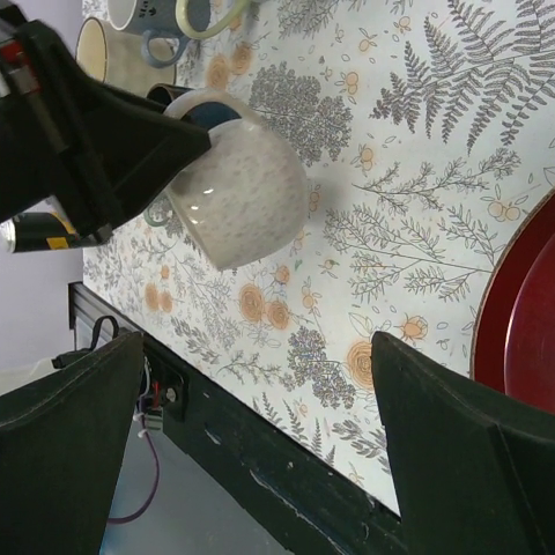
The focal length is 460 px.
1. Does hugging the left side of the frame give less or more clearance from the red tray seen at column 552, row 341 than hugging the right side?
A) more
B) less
A
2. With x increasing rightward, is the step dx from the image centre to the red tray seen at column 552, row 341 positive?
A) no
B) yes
B
